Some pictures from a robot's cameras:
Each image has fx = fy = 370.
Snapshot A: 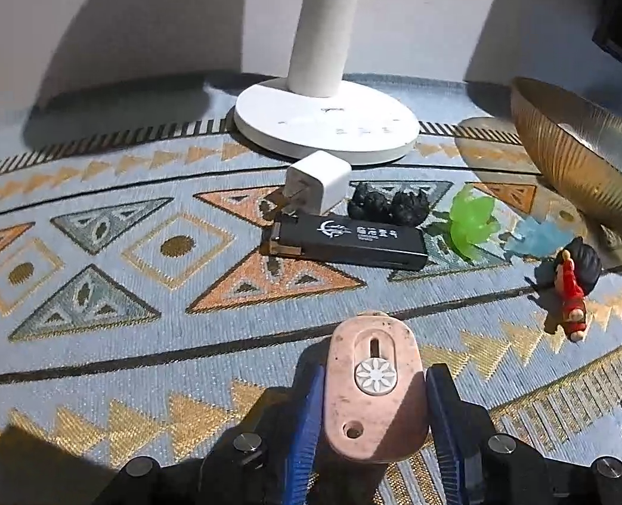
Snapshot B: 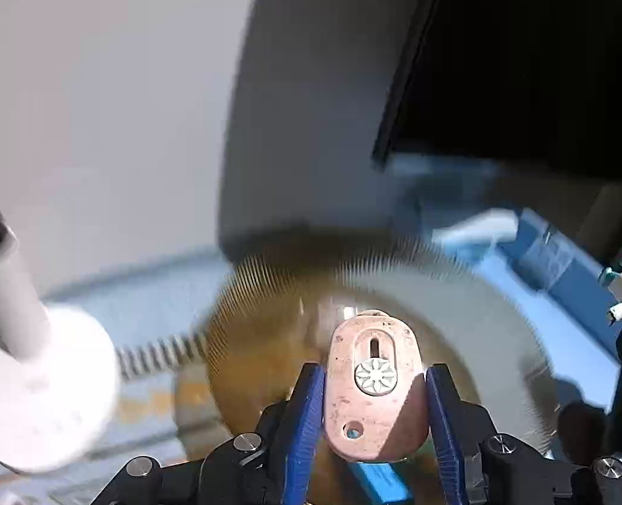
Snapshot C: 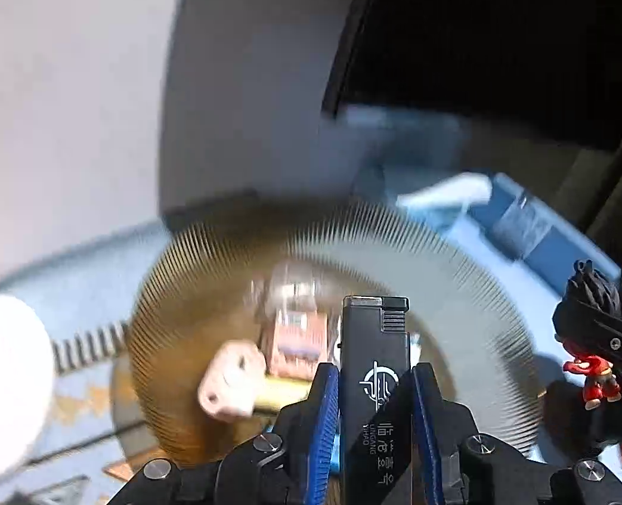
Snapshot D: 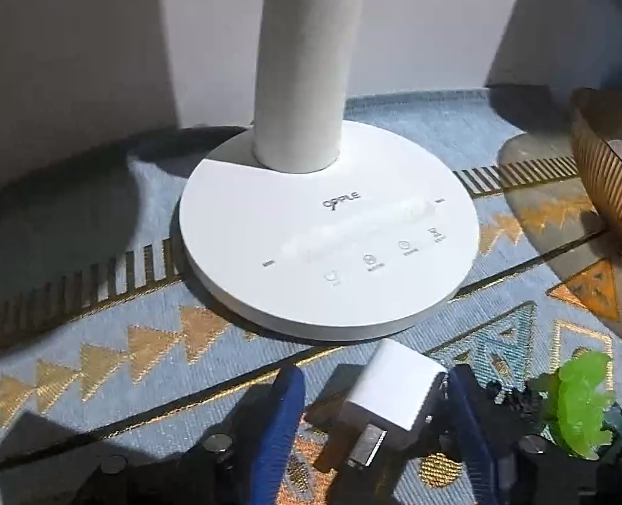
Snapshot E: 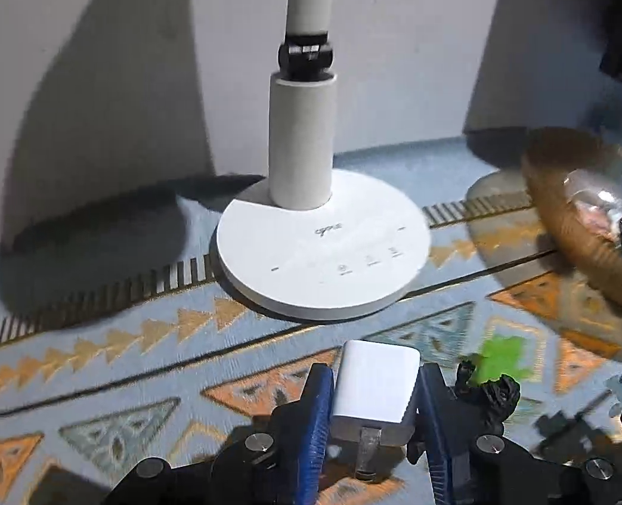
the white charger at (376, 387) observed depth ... 0.106 meters.
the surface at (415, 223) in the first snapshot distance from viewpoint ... 0.199 meters.
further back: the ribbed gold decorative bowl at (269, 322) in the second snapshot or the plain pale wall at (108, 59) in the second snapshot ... The ribbed gold decorative bowl.
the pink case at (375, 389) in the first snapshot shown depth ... 0.109 meters.
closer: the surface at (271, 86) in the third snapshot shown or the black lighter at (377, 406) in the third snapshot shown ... The black lighter at (377, 406) in the third snapshot shown.
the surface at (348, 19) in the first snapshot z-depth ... 0.259 meters.
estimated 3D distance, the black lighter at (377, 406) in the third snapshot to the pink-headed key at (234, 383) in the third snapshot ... 0.126 meters.
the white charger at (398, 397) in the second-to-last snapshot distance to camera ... 0.106 meters.
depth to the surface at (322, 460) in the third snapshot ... 0.080 meters.
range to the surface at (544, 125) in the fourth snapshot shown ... 0.314 meters.
